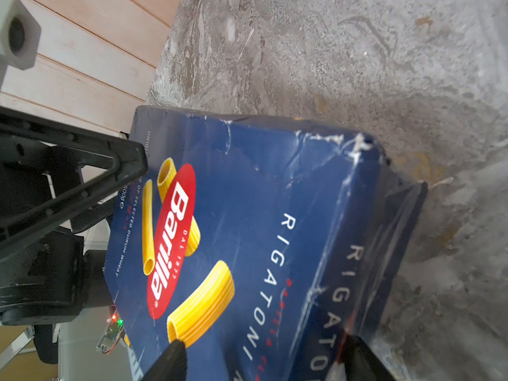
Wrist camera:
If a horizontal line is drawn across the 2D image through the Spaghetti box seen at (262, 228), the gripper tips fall below it.
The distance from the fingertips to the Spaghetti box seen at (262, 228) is 5 cm.
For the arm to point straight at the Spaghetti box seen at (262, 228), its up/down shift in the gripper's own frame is 4 cm up.
